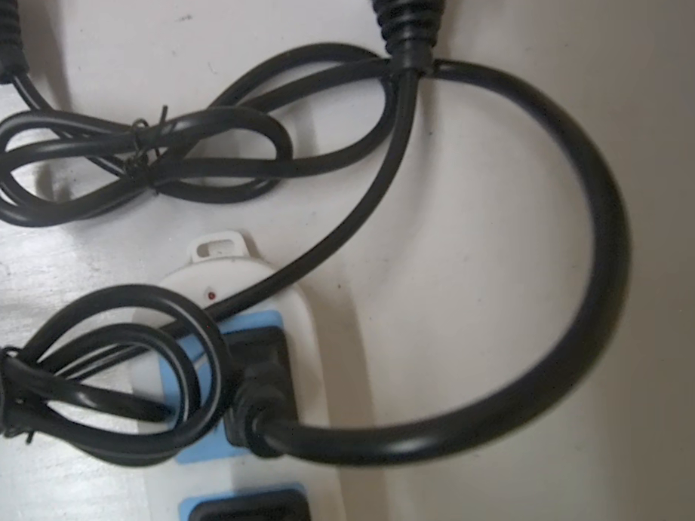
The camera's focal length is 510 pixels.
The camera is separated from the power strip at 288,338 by 127 millimeters.
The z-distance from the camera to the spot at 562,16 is 171 millimeters.
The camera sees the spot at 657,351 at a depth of 173 millimeters.
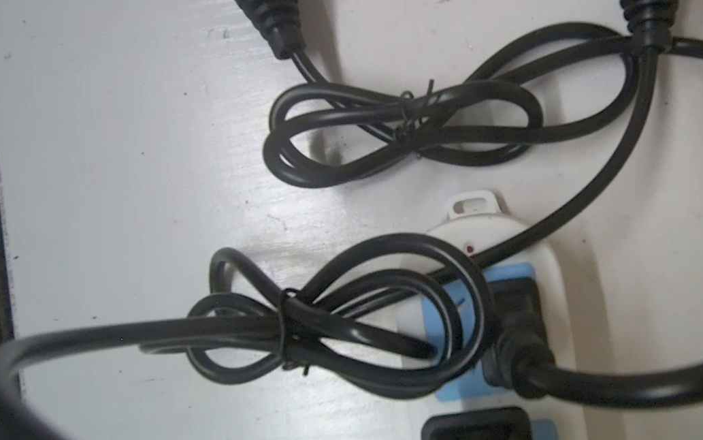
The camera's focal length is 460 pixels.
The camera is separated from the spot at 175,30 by 188 millimeters.
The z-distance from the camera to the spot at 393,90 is 159 millimeters.
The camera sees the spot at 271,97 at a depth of 174 millimeters.
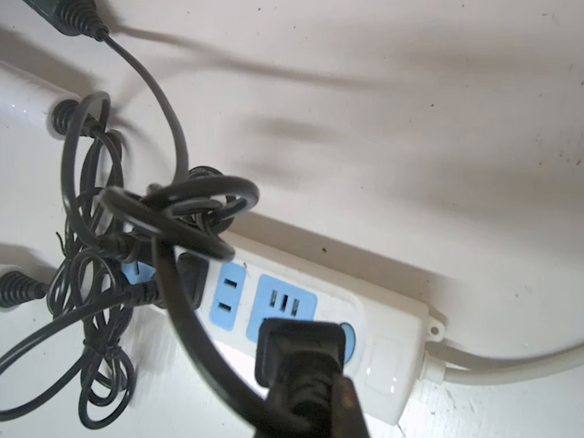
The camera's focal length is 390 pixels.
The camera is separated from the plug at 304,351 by 103 millimeters.
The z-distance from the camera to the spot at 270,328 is 112 millimeters.
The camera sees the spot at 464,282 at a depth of 196 millimeters.
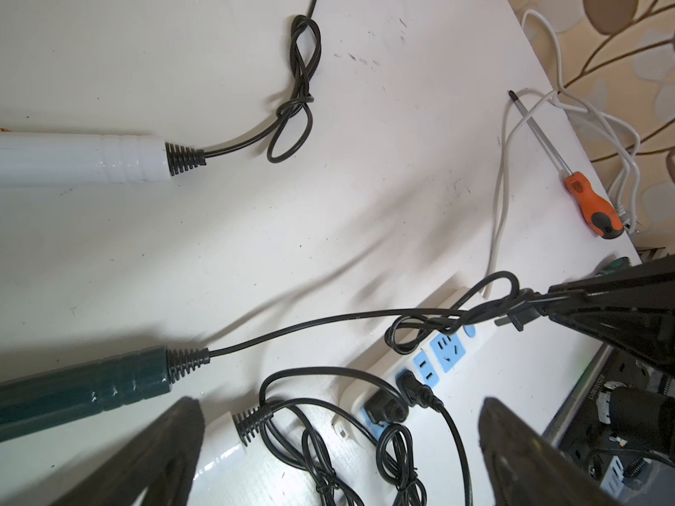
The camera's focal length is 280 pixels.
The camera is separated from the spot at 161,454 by 75 millimeters.
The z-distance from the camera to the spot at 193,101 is 260 millimeters.
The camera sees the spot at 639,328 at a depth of 199 millimeters.
